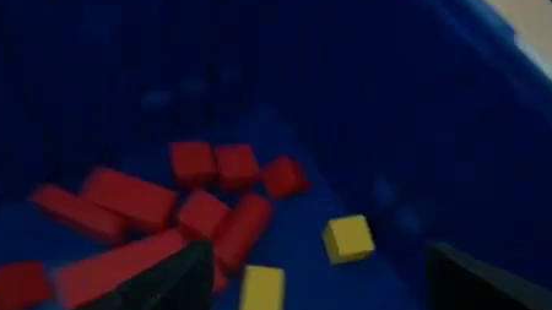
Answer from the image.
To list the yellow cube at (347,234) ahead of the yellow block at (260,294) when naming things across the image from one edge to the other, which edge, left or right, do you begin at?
right
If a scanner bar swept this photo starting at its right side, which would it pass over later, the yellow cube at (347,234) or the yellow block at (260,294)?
the yellow block
